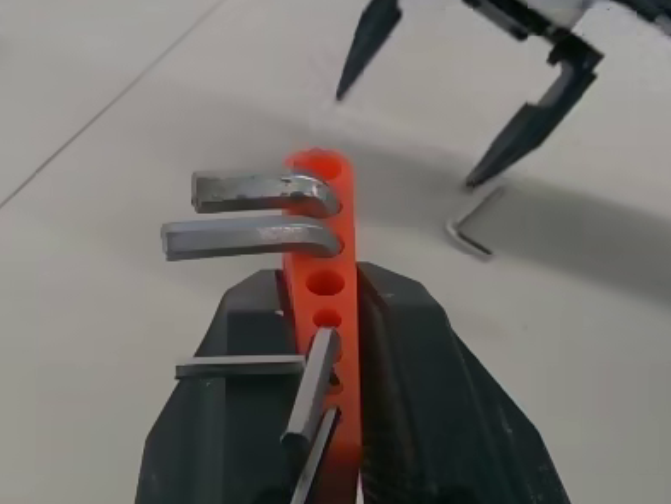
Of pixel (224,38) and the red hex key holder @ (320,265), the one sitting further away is pixel (224,38).
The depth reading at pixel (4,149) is 0.328m.
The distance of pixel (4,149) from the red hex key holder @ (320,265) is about 0.304m.
